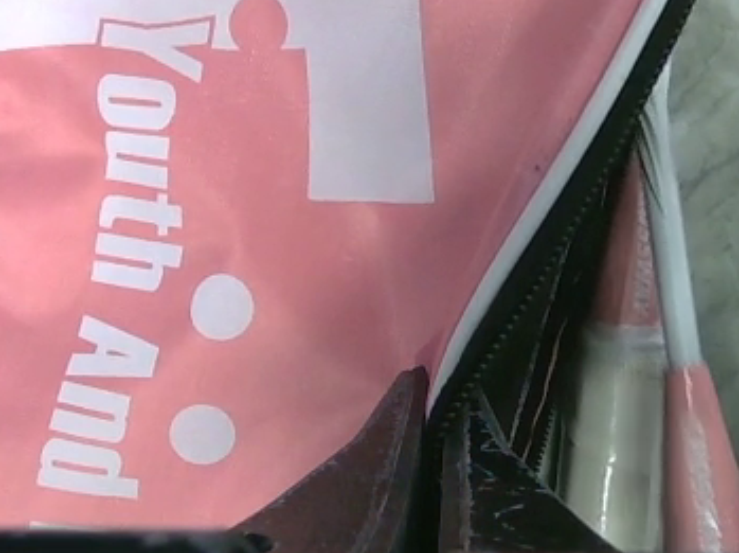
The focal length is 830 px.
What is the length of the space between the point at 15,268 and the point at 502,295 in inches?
4.27

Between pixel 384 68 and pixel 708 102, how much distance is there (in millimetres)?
90

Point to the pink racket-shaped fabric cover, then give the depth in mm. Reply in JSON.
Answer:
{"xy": [185, 60], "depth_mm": 178}

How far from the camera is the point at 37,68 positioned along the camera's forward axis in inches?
7.02

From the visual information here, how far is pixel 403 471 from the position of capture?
9.8 centimetres

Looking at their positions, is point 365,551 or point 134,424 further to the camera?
point 134,424

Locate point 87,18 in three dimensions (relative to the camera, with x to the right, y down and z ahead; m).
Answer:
(-0.057, -0.052, 0.178)

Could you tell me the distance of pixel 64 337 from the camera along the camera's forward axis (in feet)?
0.591

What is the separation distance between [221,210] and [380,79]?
0.043 m

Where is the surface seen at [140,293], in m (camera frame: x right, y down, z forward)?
(-0.047, 0.004, 0.180)

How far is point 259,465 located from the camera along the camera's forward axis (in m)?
0.178

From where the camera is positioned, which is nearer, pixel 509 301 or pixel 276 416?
pixel 509 301

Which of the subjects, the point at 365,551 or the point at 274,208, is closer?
the point at 365,551

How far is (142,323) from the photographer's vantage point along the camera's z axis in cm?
18.0

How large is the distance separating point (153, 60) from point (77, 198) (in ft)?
0.106

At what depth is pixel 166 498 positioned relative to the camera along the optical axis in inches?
7.09

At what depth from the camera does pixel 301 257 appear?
17.6 centimetres

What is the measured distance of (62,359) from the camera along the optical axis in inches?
7.09
